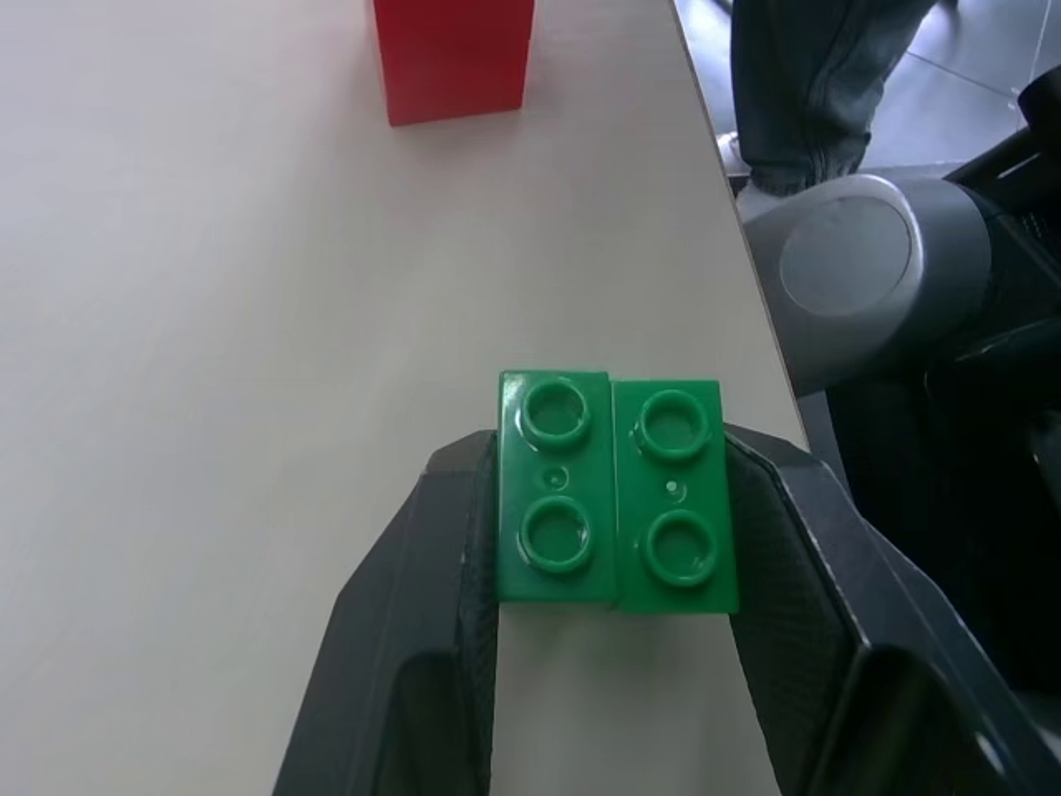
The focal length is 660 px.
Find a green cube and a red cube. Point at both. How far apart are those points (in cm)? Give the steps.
Green cube: pixel (554, 431), depth ≈ 9.1 cm
Red cube: pixel (455, 57), depth ≈ 13.7 cm
Difference across the image ≈ 7.9 cm
Depth difference = 13.7 − 9.1 = 4.6 cm
Distance = √(difference across the image² + depth difference²) = √(7.9² + 4.6²) = 9.1 cm
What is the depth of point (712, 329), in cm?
13.1
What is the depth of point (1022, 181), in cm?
28.9
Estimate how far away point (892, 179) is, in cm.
27.4
